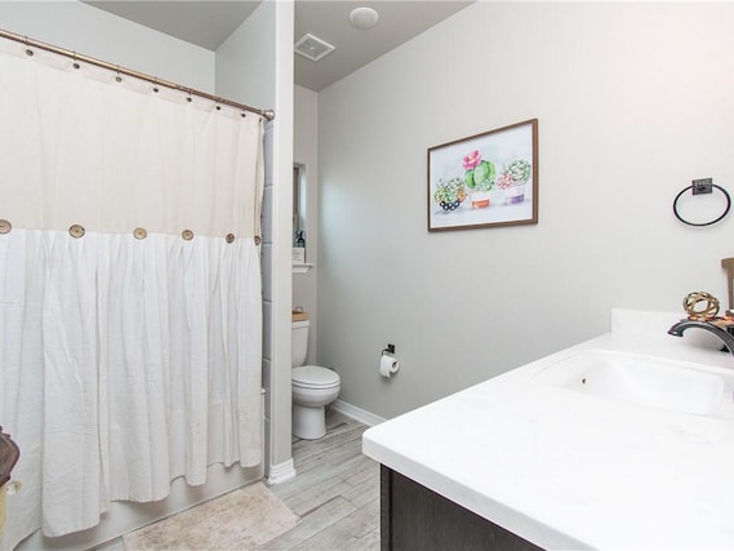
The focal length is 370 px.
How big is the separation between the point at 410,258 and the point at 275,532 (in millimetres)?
1601

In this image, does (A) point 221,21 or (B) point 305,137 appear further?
(B) point 305,137

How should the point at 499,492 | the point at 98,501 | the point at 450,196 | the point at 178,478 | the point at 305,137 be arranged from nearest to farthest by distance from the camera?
the point at 499,492
the point at 98,501
the point at 178,478
the point at 450,196
the point at 305,137

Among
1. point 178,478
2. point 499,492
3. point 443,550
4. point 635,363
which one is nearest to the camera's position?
point 499,492

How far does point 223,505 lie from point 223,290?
101 cm

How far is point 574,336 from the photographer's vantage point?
1705 mm

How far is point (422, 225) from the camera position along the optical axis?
2.30m

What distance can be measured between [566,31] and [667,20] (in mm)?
375

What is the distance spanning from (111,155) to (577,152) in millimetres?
1991

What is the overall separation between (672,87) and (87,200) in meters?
2.29

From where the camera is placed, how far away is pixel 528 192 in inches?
72.0

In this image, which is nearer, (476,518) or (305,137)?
(476,518)

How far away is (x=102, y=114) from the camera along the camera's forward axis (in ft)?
4.69

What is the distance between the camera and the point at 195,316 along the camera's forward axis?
1.66 m

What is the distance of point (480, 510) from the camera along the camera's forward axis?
0.48 meters

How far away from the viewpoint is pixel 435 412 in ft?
2.34

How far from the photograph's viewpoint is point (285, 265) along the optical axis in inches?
77.3

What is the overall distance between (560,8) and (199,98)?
1.72 metres

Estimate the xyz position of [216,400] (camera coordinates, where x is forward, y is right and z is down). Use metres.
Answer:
(1.75, -0.73, 0.60)

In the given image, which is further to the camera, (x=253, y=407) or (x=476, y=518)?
(x=253, y=407)

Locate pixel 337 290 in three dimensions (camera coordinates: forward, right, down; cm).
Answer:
(288, -24, 12)

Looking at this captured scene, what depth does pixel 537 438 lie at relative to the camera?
623mm

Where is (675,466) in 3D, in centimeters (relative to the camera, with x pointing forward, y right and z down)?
(55, 45, 28)
